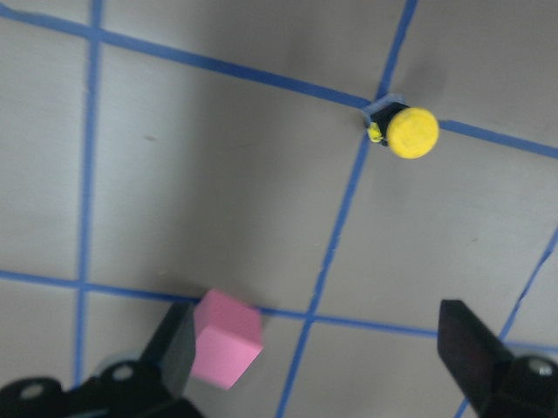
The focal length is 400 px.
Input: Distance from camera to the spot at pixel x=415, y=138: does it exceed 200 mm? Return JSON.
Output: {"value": true}
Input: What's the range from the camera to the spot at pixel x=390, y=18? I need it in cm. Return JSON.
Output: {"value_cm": 32.3}
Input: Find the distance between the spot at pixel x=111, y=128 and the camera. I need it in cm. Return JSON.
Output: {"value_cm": 33.3}
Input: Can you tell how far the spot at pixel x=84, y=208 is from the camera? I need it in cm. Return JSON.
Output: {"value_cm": 35.5}
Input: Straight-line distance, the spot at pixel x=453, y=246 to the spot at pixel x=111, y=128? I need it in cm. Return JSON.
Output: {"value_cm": 34.4}
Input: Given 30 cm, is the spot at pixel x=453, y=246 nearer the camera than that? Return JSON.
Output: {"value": false}
